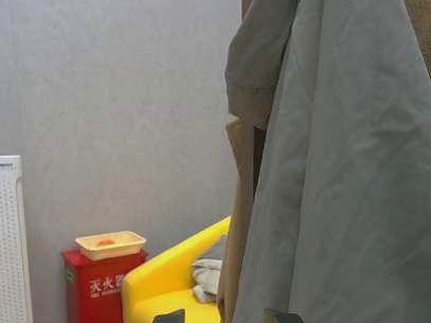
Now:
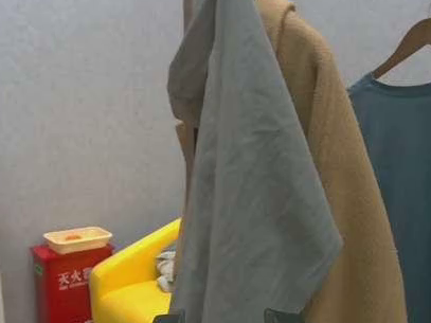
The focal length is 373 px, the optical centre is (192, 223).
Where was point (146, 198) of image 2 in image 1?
[181, 202]
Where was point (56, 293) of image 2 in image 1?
[87, 301]
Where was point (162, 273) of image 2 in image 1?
[198, 282]
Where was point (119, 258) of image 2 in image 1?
[152, 265]
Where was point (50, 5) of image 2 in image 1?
[85, 0]
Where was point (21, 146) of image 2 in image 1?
[54, 148]
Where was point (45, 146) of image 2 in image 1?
[77, 148]
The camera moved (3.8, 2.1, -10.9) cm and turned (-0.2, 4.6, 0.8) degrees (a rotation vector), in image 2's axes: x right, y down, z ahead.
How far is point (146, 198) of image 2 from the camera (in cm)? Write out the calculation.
Same point in image 1: (181, 202)
Lens distortion: small
Corrected for the turn = (181, 202) rotated by (0.2, -4.6, -0.8) degrees = (151, 201)
Shift in x = 151 − 146 = 5 px, too small to triangulate
Estimated depth ≈ 192.6 cm
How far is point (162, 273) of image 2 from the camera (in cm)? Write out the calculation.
Same point in image 1: (198, 282)
Lens distortion: small
Corrected for the turn = (198, 282) rotated by (0.2, -4.6, -0.8) degrees = (169, 281)
Shift in y = 281 − 273 = 8 px, too small to triangulate
Estimated depth ≈ 164.6 cm
